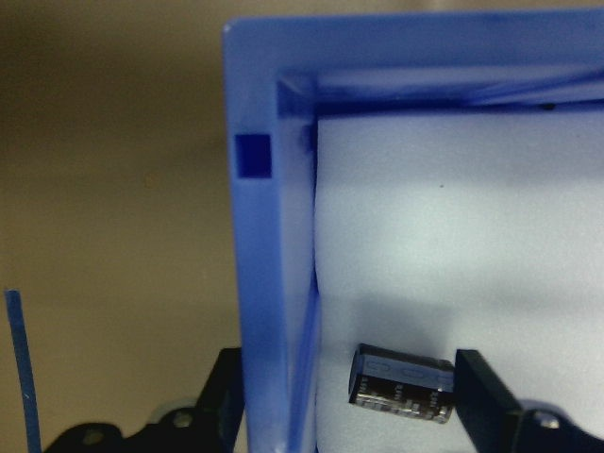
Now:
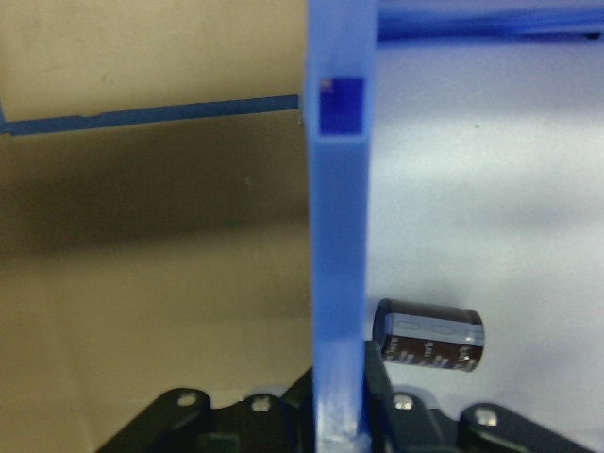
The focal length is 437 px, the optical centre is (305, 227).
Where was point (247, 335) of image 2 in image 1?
out of view
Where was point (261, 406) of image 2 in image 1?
on the gripper
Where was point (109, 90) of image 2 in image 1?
out of view
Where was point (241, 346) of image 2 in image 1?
out of view
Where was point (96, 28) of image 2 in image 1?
out of view
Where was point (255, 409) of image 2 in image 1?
on the gripper
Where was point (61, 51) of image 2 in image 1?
out of view
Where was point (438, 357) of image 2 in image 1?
moved
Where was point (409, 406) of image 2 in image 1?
on the gripper
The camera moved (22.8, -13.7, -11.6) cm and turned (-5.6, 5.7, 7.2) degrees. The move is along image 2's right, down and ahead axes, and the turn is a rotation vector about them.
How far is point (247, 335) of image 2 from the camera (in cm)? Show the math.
In image 1: out of view, so can't triangulate
Depth by eye ~ 35.8 cm
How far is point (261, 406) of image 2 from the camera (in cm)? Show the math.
In image 1: it moves with the camera, so can't triangulate
Depth by eye ~ 11.1 cm
